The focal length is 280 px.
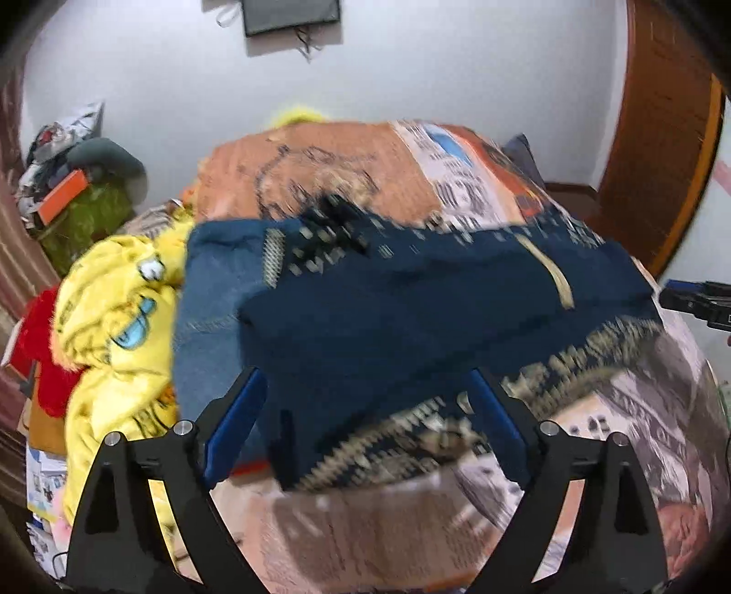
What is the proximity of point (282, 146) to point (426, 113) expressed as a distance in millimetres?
1019

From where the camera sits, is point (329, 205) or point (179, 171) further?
point (179, 171)

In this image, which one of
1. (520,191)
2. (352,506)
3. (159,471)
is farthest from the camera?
(520,191)

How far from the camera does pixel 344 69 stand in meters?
0.935

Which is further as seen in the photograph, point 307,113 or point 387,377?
point 307,113

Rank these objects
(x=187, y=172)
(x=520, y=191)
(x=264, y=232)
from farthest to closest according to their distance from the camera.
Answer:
(x=187, y=172), (x=520, y=191), (x=264, y=232)

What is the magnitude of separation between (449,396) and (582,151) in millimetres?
2170

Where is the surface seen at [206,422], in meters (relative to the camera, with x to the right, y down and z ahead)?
(-0.050, 0.040, 0.070)

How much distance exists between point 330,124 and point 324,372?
1.939 ft

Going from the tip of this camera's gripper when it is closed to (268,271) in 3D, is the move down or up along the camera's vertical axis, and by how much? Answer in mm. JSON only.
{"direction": "up", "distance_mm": 57}

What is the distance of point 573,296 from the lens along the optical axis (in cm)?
17.1

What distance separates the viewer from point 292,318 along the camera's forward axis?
0.550 ft

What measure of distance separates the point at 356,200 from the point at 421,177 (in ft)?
0.392

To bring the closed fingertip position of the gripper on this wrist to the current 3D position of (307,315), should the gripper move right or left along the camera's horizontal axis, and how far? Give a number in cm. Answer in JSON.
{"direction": "left", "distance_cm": 3.6}

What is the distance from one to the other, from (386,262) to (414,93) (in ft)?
4.240

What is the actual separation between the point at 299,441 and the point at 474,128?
5.179 ft

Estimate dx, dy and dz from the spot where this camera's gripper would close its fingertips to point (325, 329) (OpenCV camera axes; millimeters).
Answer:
(-24, -14, 34)

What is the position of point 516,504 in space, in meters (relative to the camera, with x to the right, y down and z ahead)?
(0.103, 0.145, 0.132)

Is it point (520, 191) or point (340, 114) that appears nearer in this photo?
point (520, 191)

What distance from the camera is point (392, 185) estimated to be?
1.512ft

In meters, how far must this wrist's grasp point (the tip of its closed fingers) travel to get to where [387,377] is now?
0.030

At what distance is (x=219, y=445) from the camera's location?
0.210ft

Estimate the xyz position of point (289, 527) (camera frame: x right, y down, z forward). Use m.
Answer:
(-0.066, 0.197, 0.169)

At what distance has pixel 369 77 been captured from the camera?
98.0 cm

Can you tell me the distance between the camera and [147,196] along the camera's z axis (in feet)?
3.656

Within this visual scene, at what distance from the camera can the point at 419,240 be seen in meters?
0.227

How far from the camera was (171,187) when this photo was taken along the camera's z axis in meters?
1.134
